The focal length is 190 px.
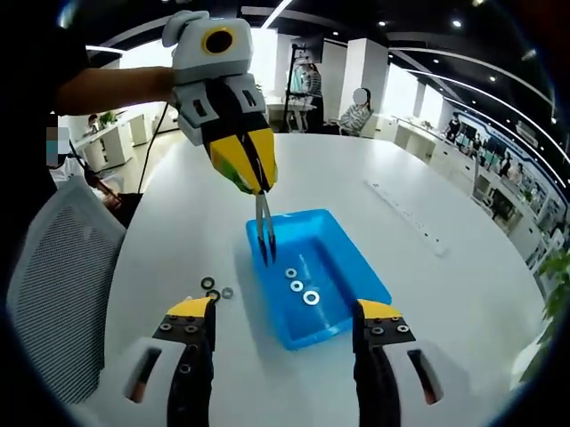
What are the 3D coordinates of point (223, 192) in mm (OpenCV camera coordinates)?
(-134, -54, 384)

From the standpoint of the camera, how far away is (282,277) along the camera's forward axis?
237mm

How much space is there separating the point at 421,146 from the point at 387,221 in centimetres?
318.6

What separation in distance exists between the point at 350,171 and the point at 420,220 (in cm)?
25.0

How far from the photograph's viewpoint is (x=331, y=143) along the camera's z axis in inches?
28.99

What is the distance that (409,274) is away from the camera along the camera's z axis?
0.25 meters

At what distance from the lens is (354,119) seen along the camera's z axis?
1855mm

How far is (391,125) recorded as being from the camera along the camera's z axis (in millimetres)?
2479

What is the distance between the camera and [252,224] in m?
0.24

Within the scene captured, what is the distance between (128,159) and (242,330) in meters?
3.69

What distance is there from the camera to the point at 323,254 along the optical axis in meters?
0.27

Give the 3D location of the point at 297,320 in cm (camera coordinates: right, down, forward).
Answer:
(1.3, 11.8, 19.2)

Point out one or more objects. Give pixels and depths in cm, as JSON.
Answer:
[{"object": "blue container", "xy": [341, 258], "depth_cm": 24.4}, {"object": "tweezers", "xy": [259, 213], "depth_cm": 15.0}]

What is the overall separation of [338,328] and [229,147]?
173mm

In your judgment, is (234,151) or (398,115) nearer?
(234,151)

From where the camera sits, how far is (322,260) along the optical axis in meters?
0.27

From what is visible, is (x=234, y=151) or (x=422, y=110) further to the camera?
(x=422, y=110)

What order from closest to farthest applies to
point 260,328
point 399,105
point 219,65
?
point 219,65
point 260,328
point 399,105
